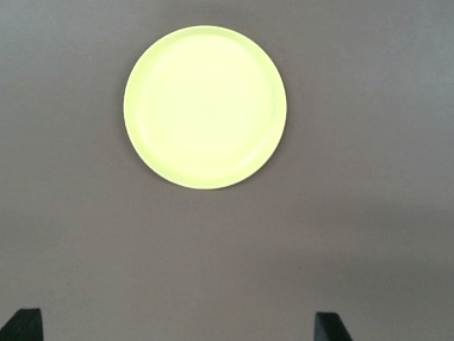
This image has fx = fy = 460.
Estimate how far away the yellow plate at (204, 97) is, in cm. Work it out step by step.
Physical size: about 18.6 cm
Opposite edges: (205, 26), (205, 188)
Apparent size = 188 - 26 = 162 px
Depth = focal length * physical size / apparent size = 460 * 18.6 / 162 = 52.8 cm
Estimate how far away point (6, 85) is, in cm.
53.9
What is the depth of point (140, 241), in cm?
56.7
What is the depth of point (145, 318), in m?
0.58
